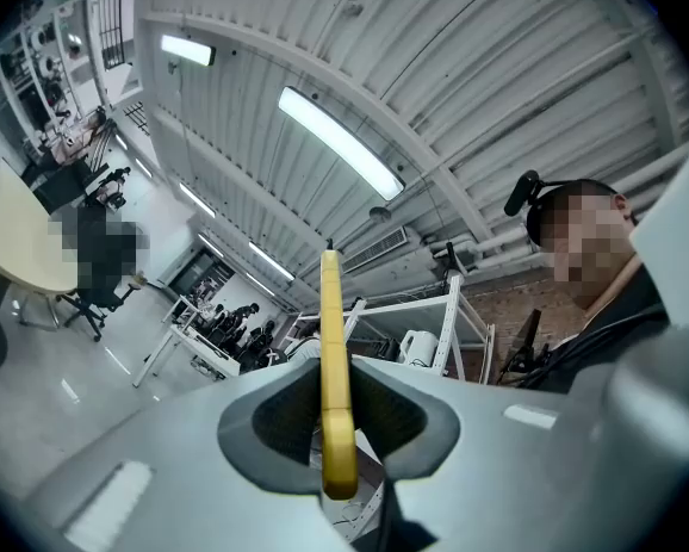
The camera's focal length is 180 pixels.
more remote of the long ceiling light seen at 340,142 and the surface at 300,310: The surface at 300,310.
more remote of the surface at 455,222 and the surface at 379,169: The surface at 455,222.
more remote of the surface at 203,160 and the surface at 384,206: The surface at 203,160.
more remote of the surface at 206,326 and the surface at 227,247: The surface at 227,247.
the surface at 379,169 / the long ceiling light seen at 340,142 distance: 0.35 meters.
